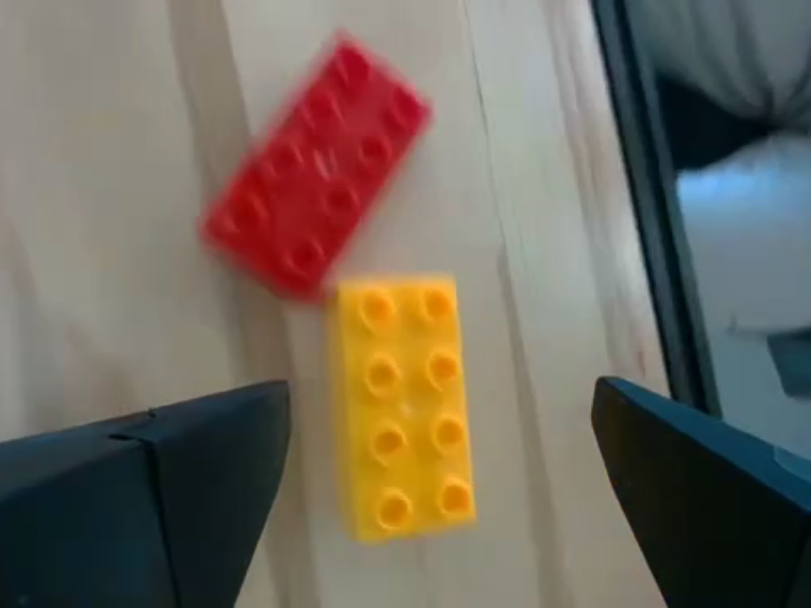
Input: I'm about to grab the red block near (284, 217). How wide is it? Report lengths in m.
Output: 0.029 metres
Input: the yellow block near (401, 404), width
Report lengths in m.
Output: 0.032 metres
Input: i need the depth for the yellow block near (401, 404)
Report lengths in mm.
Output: 131 millimetres
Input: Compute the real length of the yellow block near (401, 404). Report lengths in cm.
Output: 6.0 centimetres
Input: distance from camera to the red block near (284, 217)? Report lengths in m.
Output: 0.128 metres
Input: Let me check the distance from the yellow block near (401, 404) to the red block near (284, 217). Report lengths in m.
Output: 0.052 metres
